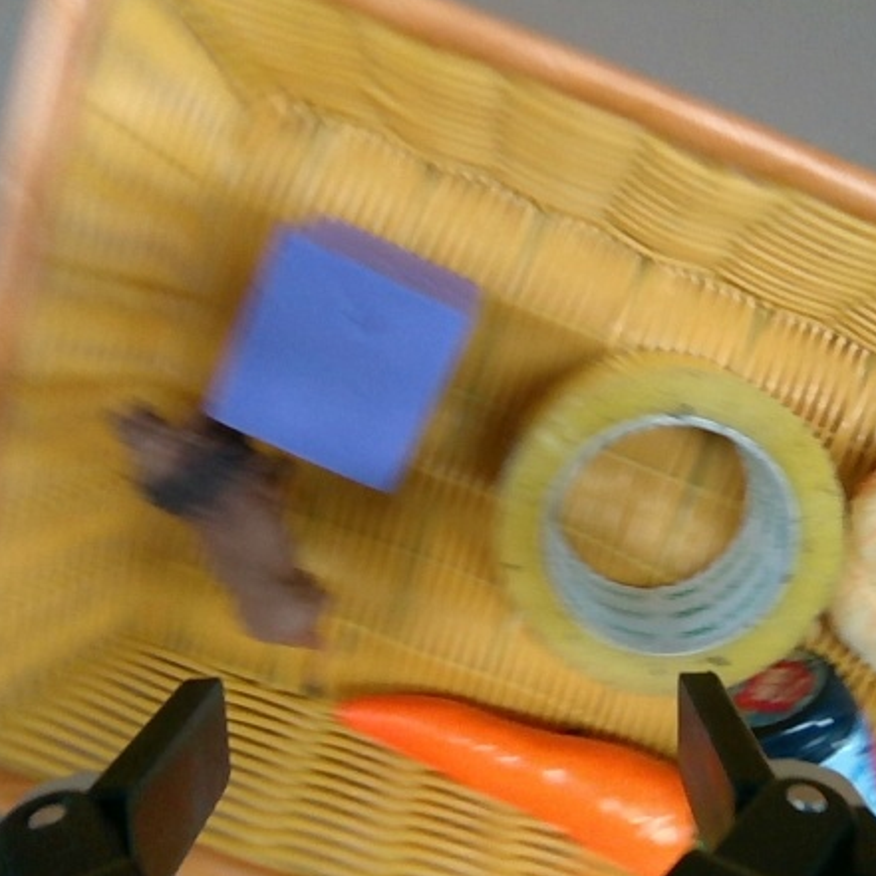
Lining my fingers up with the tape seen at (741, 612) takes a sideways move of 90 mm to the right.
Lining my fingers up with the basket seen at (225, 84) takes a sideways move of 80 mm to the left.
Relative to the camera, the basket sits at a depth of 250 mm.
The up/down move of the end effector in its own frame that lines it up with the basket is 154 mm up.
